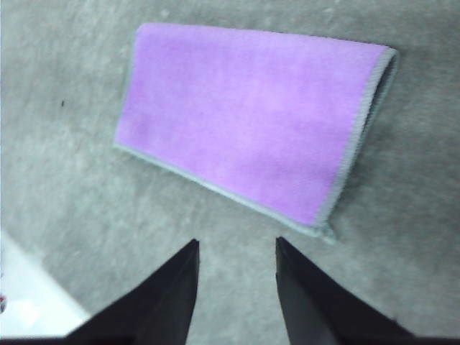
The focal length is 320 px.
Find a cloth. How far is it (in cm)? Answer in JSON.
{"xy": [251, 116], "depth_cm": 24.3}
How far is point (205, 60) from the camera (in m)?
0.266
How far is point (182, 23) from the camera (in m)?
0.308
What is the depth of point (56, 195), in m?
0.383
